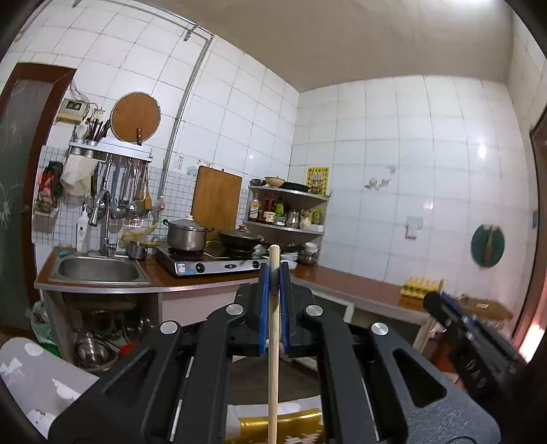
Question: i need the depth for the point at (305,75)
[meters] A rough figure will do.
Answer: Close to 1.9 meters.

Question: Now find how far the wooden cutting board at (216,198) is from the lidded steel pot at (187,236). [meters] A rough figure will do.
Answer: 0.6 meters

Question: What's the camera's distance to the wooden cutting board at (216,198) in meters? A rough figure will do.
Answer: About 1.7 meters.

